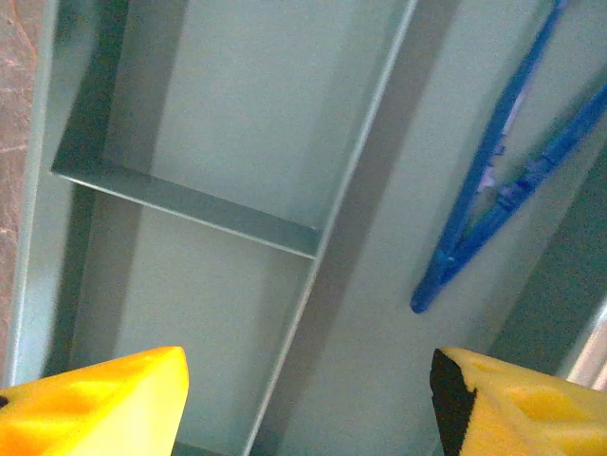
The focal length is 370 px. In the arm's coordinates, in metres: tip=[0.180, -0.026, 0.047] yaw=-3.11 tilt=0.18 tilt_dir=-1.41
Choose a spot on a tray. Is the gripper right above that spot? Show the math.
Tray: at (238, 105)
Spot straight below the gripper: (307, 298)
Gap right in the image ≈ -0.020 m
Gap up in the image ≈ 0.065 m
Image right, in the arm's axes = (cos(yaw), sin(yaw)) = (cos(-3.11), sin(-3.11)) = (-1.000, -0.032)
Image up, in the arm's axes = (-sin(yaw), cos(yaw)) = (0.032, -1.000)
Move = gap right × image right + gap up × image up = -0.020 × (-1.000, -0.032) + 0.065 × (0.032, -1.000) = (0.022, -0.064) m
Target = tip + move = (0.180, -0.026) + (0.022, -0.064) = (0.202, -0.090) m
Length of the move = √(0.022² + (-0.064)²) = 0.068 m
Lined up (within 0.02 m)? 0.068 ≥ 0.02, so no
